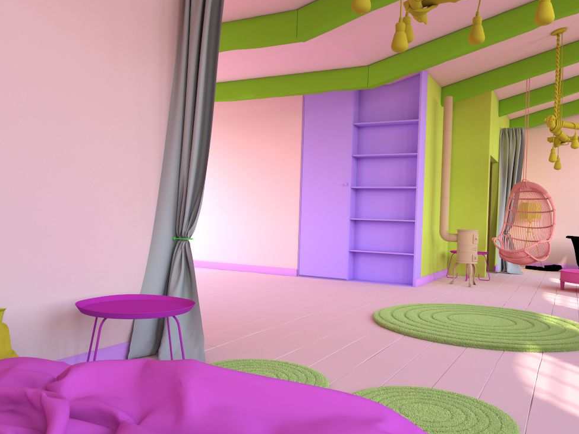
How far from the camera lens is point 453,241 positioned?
7878 millimetres

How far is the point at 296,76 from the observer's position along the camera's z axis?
7.39m

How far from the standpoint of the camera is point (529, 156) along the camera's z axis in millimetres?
11698

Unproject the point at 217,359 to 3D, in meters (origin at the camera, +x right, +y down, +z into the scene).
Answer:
(-0.46, 0.91, 3.35)

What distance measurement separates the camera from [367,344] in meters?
3.91

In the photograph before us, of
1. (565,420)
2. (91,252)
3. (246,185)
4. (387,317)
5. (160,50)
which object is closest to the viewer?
(565,420)

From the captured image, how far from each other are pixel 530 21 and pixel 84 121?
521cm

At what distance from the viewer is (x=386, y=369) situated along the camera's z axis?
10.7 ft

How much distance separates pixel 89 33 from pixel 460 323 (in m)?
3.61

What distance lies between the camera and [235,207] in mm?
8804

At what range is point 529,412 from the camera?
2.61m

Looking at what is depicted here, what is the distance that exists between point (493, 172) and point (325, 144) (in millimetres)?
4079

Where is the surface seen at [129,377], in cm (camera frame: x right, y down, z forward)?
(-48, 48, 156)

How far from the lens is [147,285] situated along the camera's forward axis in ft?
11.1

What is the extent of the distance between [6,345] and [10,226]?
74 cm

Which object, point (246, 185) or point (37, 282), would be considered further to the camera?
point (246, 185)

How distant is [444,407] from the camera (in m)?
2.55

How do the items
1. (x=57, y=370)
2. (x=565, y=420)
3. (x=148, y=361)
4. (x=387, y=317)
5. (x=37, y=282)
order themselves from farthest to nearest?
(x=387, y=317) > (x=37, y=282) > (x=565, y=420) > (x=57, y=370) > (x=148, y=361)

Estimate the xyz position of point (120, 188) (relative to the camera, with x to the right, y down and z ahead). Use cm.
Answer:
(-103, -18, 320)

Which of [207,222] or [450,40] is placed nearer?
[450,40]

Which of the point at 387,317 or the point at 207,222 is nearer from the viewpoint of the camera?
the point at 387,317

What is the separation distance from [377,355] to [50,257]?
2.16 m

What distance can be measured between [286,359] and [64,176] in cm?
175
